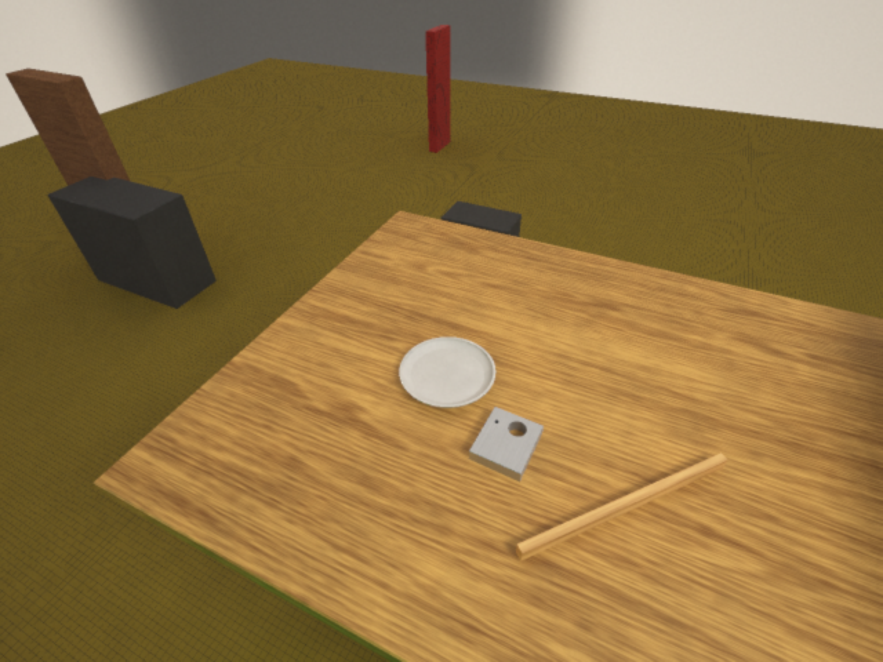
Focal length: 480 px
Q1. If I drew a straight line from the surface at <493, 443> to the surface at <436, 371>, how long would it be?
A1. About 15.2 centimeters

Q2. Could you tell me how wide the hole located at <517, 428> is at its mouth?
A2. About 2.4 centimeters

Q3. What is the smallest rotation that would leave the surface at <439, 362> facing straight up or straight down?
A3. About 0 deg

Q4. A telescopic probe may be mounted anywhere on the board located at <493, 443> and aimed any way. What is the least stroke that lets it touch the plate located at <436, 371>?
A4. About 2.6 centimeters

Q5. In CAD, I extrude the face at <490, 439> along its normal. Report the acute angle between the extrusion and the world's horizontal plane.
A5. About 90 deg

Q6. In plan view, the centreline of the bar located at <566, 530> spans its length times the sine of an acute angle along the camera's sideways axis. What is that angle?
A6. About 68 deg

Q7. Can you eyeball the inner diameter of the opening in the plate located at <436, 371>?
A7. About 13.0 centimeters

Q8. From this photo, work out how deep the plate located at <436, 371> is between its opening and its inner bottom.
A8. About 1.0 centimeters

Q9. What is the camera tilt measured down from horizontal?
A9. About 42 deg

